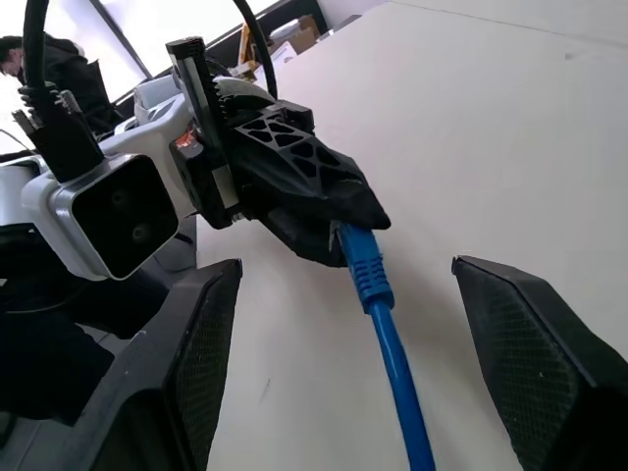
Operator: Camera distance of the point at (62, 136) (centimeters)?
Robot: 13.9
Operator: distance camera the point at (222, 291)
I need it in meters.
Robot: 0.087
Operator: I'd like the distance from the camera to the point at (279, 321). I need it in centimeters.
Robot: 25.1
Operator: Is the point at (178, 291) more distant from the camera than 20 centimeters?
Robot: No
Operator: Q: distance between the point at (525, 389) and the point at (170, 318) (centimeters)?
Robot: 6.5
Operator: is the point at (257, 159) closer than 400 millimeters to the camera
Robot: Yes
